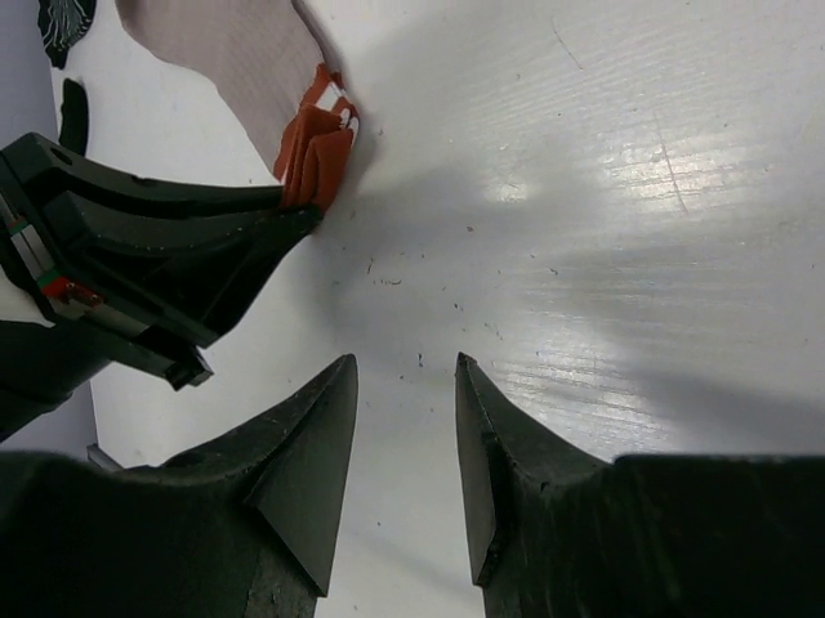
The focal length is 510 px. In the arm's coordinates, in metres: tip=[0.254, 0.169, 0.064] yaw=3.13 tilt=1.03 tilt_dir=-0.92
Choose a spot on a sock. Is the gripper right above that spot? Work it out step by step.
Sock: at (255, 50)
Going straight down, the gripper lands at: (518, 341)
Error right in the image ~ -0.183 m
Error up in the image ~ 0.147 m
Image right, in the arm's axes = (cos(yaw), sin(yaw)) = (cos(3.13), sin(3.13)) = (-1.000, 0.012)
Image up, in the arm's axes = (-sin(yaw), cos(yaw)) = (-0.012, -1.000)
Move = error right * image right + error up * image up = -0.183 * (-1.000, 0.012) + 0.147 * (-0.012, -1.000) = (0.181, -0.149) m
New position = tip + move = (0.254, 0.169) + (0.181, -0.149) = (0.435, 0.020) m
Length of the move = sqrt(0.181**2 + (-0.149)**2) = 0.234 m
Lined up (within 0.02 m)? 0.234 >= 0.02, so no
